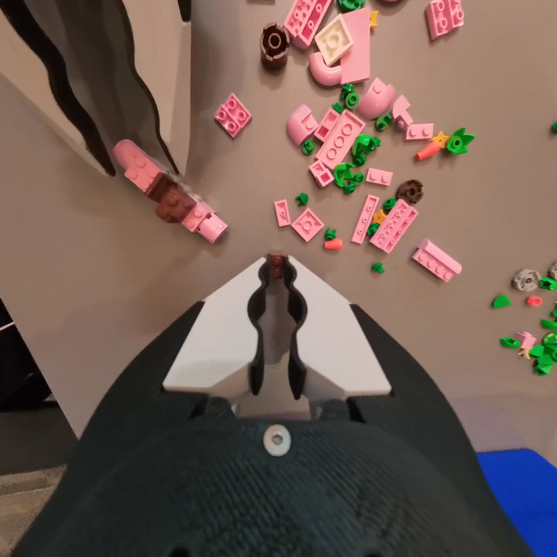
The depth of the spot at pixel x=382, y=245 is 15.9 cm.
The spot at pixel x=19, y=68 sits 8.6 cm from the camera.
The 3D distance between the spot at pixel x=347, y=67 and the spot at pixel x=233, y=111 comes to 7.0 cm.
As the crow flies, the spot at pixel x=19, y=68 to the spot at pixel x=393, y=426 is 16.9 cm.
